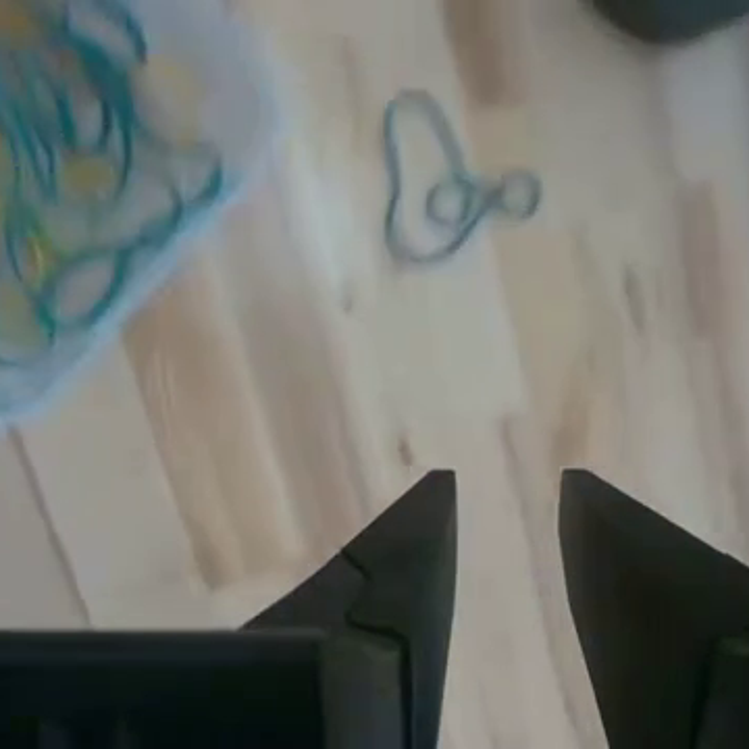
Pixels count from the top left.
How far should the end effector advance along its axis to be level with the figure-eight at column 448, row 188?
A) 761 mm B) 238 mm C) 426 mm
B

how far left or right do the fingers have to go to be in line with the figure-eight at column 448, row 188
left: 10 mm

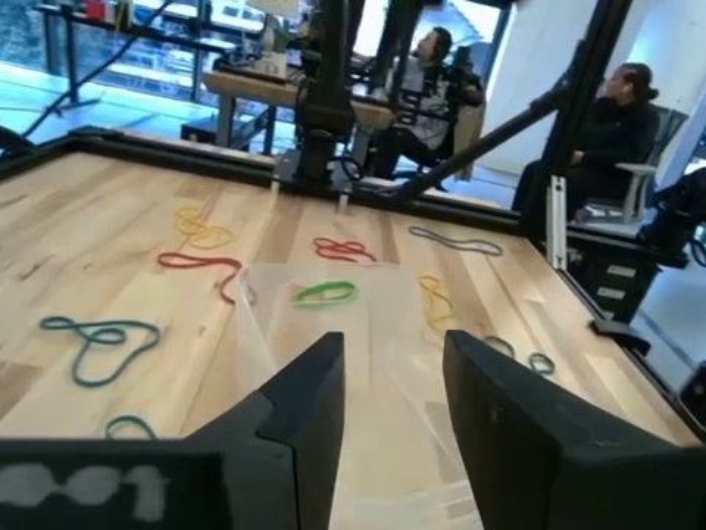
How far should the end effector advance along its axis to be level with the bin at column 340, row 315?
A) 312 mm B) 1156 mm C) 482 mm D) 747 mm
A

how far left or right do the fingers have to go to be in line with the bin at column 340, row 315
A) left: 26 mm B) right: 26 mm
A

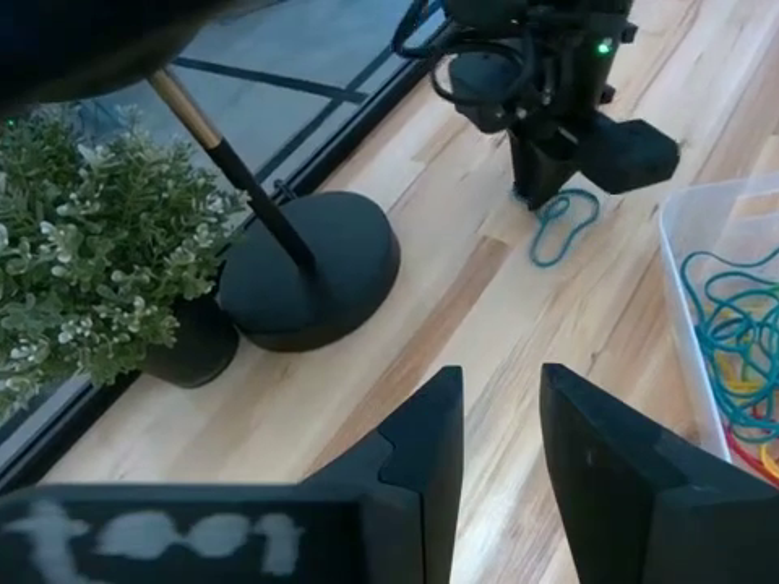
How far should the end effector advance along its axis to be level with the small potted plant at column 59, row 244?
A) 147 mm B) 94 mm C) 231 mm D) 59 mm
A

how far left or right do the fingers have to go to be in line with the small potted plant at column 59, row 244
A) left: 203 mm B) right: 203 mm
A

